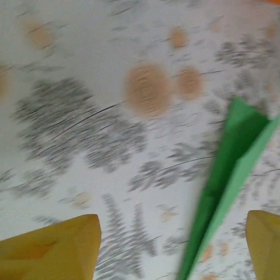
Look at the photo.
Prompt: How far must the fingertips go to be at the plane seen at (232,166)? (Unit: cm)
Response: 14.8cm.

